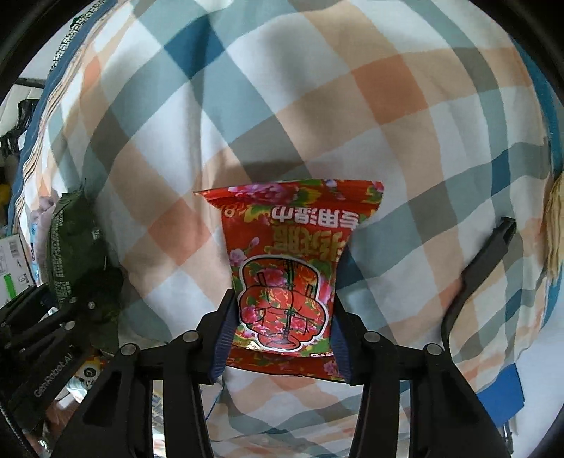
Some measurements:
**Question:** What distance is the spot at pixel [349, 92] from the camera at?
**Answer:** 8.3 centimetres

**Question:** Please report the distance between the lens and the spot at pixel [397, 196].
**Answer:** 10.2 centimetres

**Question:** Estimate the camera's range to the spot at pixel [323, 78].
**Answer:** 8.0 centimetres

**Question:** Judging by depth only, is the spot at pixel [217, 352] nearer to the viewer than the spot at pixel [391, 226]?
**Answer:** yes

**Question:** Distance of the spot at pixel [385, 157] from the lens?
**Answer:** 9.6 centimetres

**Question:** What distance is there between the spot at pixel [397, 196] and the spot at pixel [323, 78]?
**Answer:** 7.1 centimetres

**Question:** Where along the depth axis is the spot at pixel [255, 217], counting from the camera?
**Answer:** 9.2 centimetres

